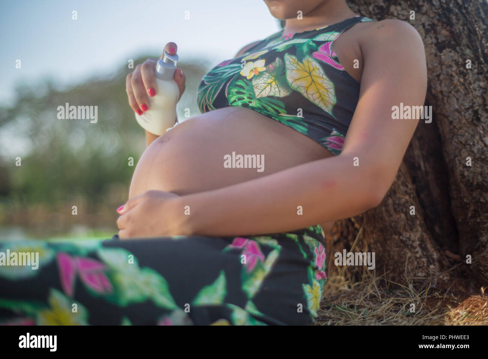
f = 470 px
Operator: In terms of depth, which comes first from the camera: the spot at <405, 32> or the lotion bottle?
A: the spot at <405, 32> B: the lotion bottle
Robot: A
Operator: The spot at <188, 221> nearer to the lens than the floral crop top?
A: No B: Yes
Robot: B
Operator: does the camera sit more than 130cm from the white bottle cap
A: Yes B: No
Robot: B
